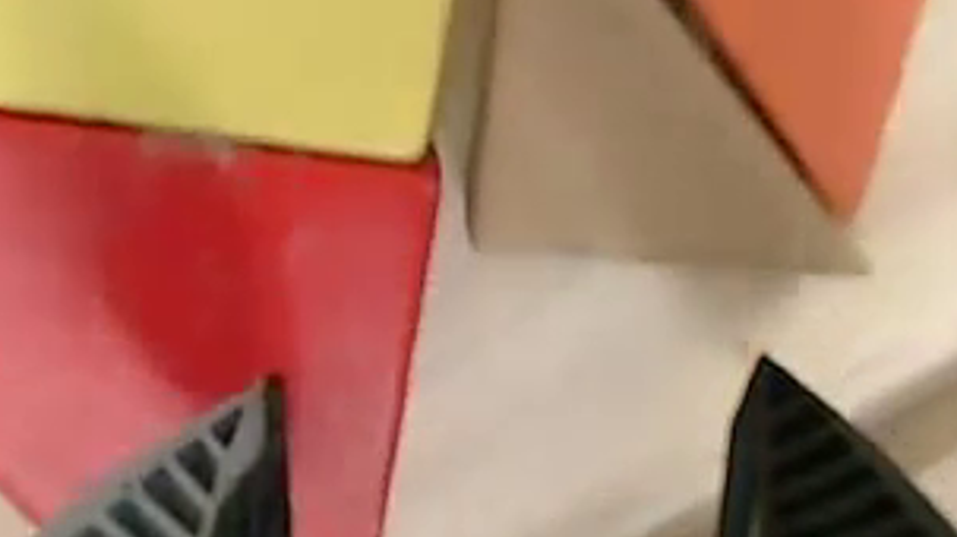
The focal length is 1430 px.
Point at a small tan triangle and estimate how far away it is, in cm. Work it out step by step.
Position in the image: (617, 146)
Edges: (470, 225), (702, 44)
Size in the image = sqrt((702 - 470)**2 + (225 - 44)**2) = 294 px
True size ~ 2.4 cm
Depth = focal length * true size / size in the image = 1430 * 2.4 / 294 = 11.7 cm
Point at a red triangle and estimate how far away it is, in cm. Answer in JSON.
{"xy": [55, 285], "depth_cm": 11.8}
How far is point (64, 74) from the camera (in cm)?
10.9
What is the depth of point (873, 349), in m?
0.123
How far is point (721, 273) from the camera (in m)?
0.120
